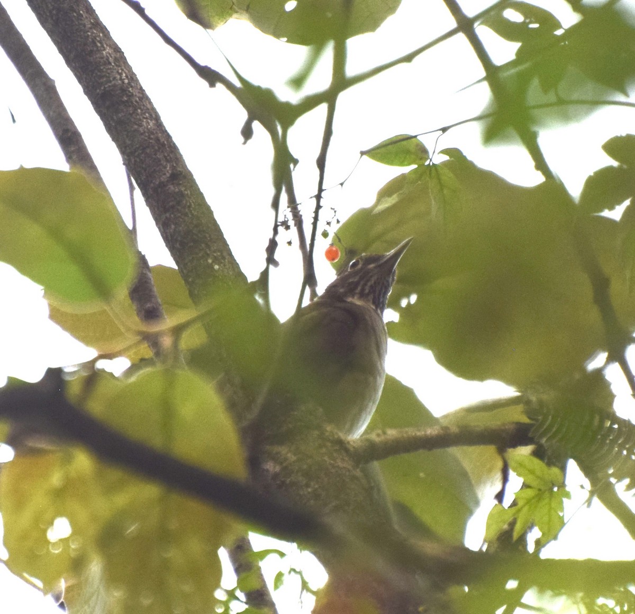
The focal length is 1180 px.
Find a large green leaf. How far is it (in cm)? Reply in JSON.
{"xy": [425, 469], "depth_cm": 91.5}
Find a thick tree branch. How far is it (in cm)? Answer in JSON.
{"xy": [437, 440], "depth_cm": 86.3}
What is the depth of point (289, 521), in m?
0.53
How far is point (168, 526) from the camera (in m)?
0.62
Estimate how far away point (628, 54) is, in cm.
52.4
